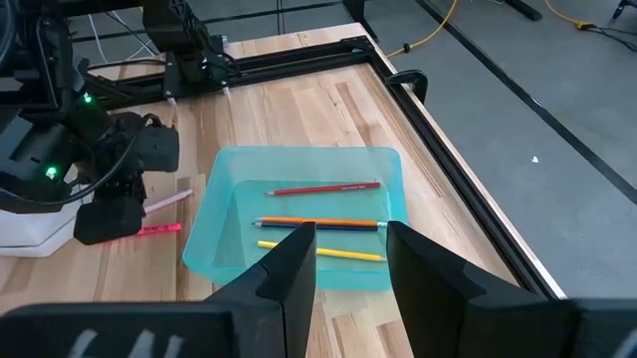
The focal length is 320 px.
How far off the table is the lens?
Approx. 0.39 m

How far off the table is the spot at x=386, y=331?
Approx. 0.00 m

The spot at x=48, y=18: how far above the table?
Approx. 0.28 m

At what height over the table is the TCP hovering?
Approx. 0.30 m

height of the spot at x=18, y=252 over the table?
Approx. 0.02 m

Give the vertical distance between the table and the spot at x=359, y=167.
Approx. 0.03 m

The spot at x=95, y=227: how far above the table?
Approx. 0.11 m

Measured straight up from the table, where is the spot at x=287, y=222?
Approx. 0.00 m

